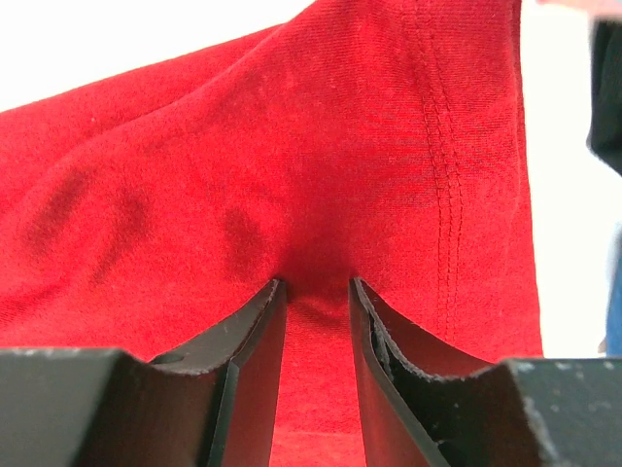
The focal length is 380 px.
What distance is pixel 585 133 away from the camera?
0.129m

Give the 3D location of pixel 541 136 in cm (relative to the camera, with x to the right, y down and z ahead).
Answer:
(7.6, -3.5, 12.9)

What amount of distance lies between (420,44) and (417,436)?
4.09 inches

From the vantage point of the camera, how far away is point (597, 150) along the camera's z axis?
5.19 inches

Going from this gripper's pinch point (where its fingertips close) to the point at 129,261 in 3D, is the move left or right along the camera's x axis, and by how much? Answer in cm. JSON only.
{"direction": "left", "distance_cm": 6.9}

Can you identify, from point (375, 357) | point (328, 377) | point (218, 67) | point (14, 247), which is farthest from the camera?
point (328, 377)

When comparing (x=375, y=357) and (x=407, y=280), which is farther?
(x=407, y=280)

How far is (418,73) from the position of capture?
0.379ft

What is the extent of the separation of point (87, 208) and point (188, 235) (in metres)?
0.035

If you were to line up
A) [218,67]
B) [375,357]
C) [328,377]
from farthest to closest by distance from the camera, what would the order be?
[328,377], [218,67], [375,357]

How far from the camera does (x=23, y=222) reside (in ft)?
0.440

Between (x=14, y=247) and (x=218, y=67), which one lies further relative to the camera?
(x=14, y=247)

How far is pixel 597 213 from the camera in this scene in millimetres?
145

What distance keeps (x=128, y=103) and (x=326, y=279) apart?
90mm

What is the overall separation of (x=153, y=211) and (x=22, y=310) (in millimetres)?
73

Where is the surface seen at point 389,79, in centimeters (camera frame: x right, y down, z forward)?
(2.1, -4.9, 11.6)

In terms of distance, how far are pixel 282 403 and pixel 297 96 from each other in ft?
0.438

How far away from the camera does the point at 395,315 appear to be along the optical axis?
0.337 feet

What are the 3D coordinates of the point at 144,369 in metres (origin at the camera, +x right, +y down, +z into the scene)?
(-0.018, 0.013, 0.039)

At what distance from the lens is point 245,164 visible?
0.130m

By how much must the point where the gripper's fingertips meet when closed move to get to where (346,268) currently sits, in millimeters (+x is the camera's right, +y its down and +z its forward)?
(12, -7, -4)

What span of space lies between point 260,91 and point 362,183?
0.044 m

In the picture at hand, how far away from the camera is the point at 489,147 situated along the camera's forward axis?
0.126m

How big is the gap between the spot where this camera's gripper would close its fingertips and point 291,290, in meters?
0.010

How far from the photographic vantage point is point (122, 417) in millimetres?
35

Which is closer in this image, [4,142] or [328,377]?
[4,142]

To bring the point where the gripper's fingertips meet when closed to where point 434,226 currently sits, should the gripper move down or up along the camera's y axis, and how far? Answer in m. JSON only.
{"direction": "up", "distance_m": 0.023}
